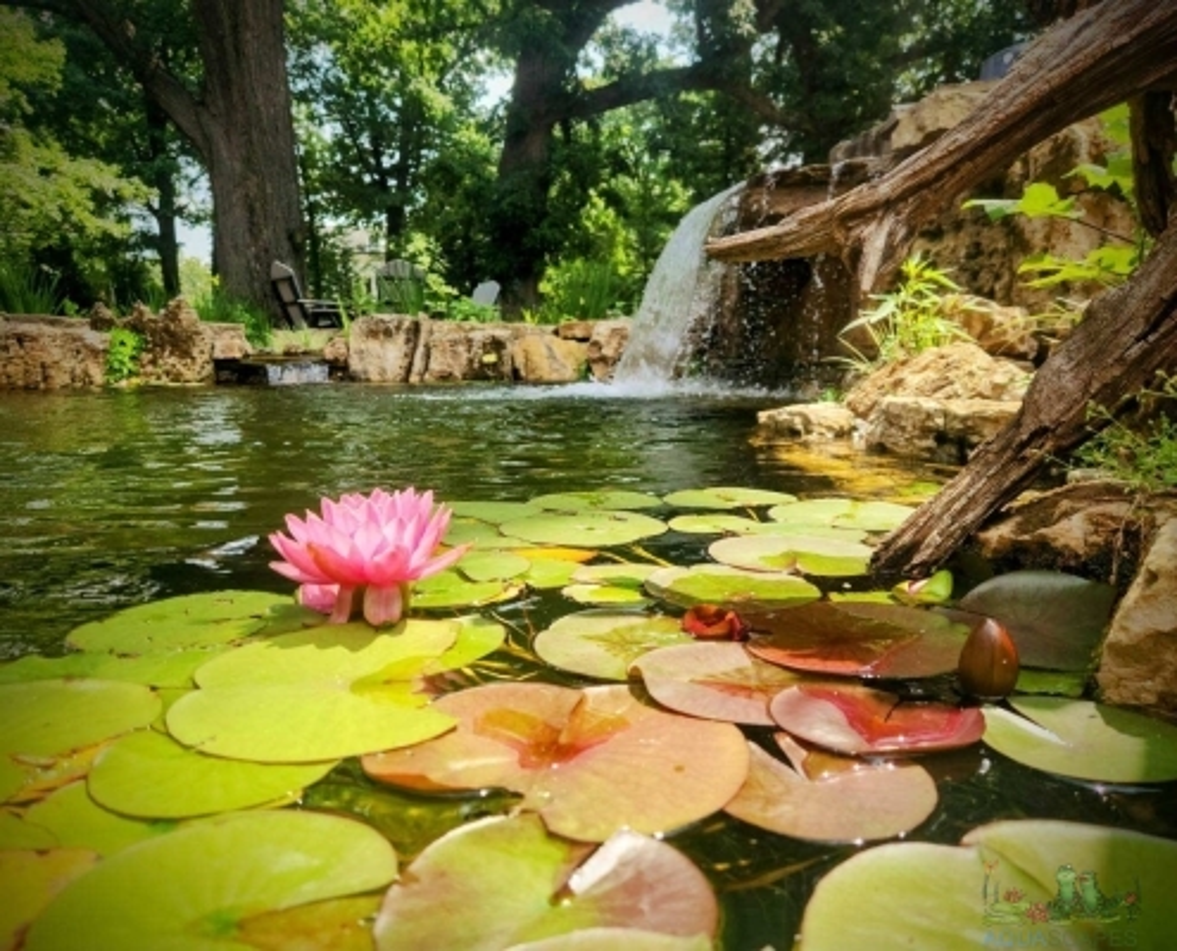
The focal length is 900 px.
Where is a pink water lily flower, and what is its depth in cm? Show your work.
Location: (364, 552)
Edge pixels: (274, 569), (467, 545)
Size in the image = √((467 - 274)² + (569 - 545)²) = 194 px
True size ≈ 14.9 cm
Depth = focal length · true size / size in the image = 900 · 14.9 / 194 = 69.1 cm
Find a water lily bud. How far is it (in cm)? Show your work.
Location: (987, 662)
Edge pixels: (985, 697), (992, 619)
Size in the image = √((992 - 985)² + (697 - 619)²) = 78 px
True size ≈ 5.3 cm
Depth = focal length · true size / size in the image = 900 · 5.3 / 78 = 61.2 cm
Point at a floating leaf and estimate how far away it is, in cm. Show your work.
Location: (578, 759)
Edge pixels: (364, 759), (745, 773)
Size in the image = √((745 - 364)² + (773 - 759)²) = 381 px
True size ≈ 23.1 cm
Depth = focal length · true size / size in the image = 900 · 23.1 / 381 = 54.6 cm
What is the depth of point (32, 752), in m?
0.551
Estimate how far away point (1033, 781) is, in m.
0.537
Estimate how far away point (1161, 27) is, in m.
0.657
